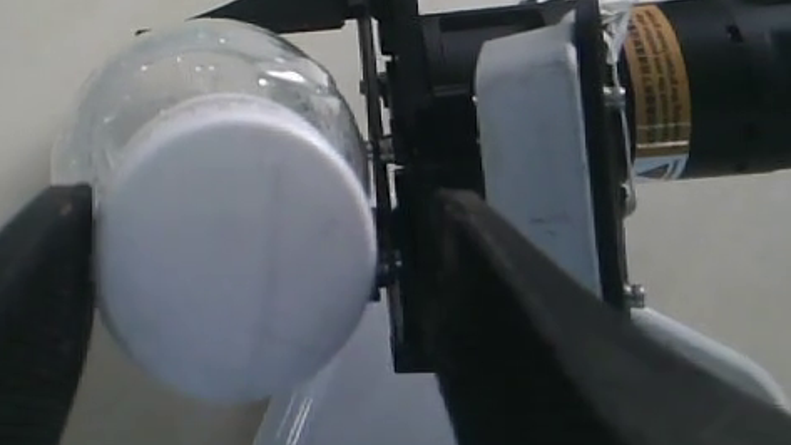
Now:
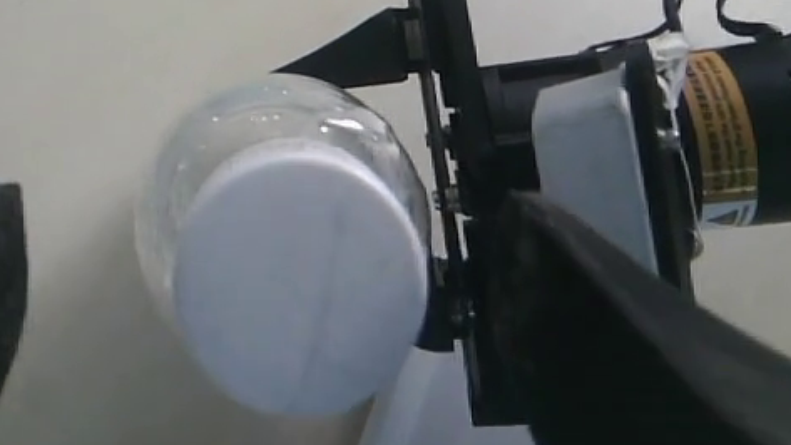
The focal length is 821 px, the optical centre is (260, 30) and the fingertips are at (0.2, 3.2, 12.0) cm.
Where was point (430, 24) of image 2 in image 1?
out of view
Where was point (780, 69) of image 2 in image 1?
[718, 24]
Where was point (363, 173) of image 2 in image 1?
[307, 133]
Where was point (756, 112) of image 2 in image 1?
[693, 67]
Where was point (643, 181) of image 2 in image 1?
[585, 140]
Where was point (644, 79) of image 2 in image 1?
[591, 34]
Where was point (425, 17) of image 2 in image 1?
out of view
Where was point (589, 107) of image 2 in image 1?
[535, 63]
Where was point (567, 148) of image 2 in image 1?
[511, 104]
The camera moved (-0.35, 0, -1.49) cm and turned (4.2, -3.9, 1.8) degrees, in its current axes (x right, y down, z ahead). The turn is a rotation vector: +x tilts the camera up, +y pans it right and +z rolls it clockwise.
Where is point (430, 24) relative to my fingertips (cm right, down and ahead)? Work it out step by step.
Same point in image 1: out of view, so can't triangulate
Estimated depth ≈ 26.6 cm
Right of the camera = (x - centre x) · depth / focal length = (430 - 260) · 26.6 / 821 = 5.5 cm
Down from the camera = (y - centre y) · depth / focal length = (24 - 30) · 26.6 / 821 = -0.2 cm
From the fingertips = (right, down, depth) - fingertips = (5.5, -0.2, 26.6) - (0.2, 3.2, 12.0) = (5.3, -3.4, 14.6) cm
Between the fingers? no
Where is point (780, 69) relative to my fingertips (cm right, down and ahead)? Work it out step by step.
Same point in image 1: (718, 24)
Lens distortion: small, but the point shifts too little to triangulate reliably
Estimated depth ≈ 24.4 cm
Right of the camera ≈ 15.2 cm
Down from the camera ≈ 1.1 cm
From the fingertips = (right, down, depth) - fingertips = (15.2, 1.1, 24.4) - (0.2, 3.2, 12.0) = (15.0, -2.1, 12.4) cm
Between the fingers? no
